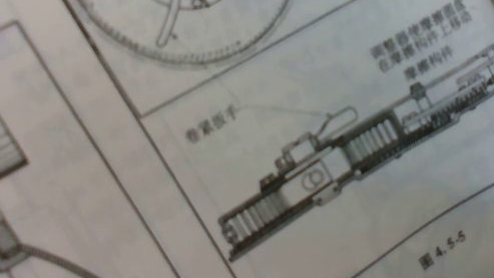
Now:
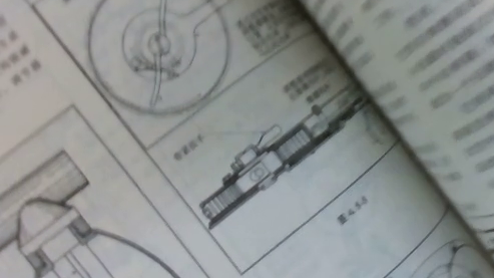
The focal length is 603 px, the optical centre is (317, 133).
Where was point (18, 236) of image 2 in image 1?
out of view
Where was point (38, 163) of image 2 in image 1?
out of view
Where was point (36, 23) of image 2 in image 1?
out of view
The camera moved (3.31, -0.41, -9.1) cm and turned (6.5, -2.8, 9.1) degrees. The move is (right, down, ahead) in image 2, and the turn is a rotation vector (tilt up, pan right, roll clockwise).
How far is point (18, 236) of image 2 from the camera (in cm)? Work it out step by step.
In image 1: out of view, so can't triangulate
Estimated depth: about 17.7 cm
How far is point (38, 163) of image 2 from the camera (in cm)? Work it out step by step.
In image 1: out of view, so can't triangulate
Estimated depth: about 17.9 cm
